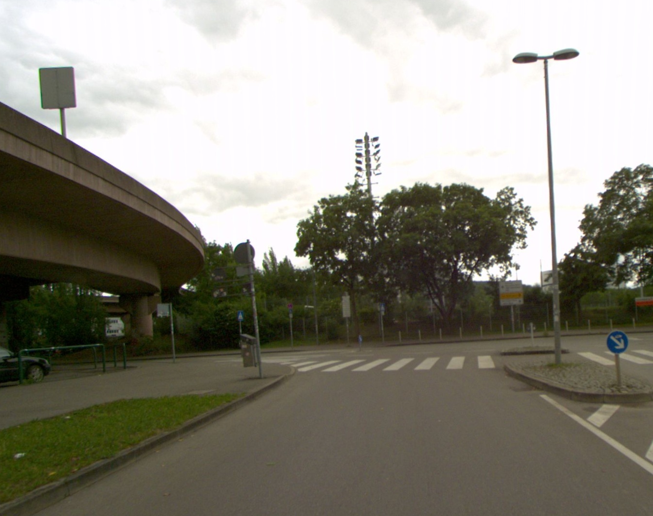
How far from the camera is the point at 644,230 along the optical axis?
28652 millimetres

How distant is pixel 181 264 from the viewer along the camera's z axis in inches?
1851

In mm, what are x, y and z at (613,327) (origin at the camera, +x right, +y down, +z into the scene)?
(22205, 5091, 29775)

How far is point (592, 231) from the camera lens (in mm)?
33567

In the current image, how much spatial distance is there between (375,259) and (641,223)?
20.6 meters

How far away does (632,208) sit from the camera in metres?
32.5

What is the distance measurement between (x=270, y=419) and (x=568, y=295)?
3287cm

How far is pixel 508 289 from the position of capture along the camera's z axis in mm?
34471

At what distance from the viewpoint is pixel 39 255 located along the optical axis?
2393 cm

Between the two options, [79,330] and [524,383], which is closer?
[524,383]

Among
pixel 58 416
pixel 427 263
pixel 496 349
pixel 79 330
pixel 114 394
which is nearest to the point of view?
pixel 58 416

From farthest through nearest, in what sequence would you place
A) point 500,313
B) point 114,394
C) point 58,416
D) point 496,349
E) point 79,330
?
point 79,330 → point 500,313 → point 496,349 → point 114,394 → point 58,416

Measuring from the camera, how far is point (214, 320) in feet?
151

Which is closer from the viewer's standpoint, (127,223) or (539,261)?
(127,223)

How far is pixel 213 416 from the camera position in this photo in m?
7.89

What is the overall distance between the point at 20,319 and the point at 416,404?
87.0 metres

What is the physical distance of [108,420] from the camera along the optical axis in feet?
25.9

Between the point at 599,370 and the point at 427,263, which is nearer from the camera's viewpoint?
the point at 599,370

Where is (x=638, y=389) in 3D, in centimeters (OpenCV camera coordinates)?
(559, 228, 666)

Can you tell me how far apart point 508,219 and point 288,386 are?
32.3 metres

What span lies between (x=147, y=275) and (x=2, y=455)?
34550 mm

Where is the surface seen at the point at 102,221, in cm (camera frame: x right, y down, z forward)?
(-1071, -157, 2596)

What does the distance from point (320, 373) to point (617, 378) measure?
892cm
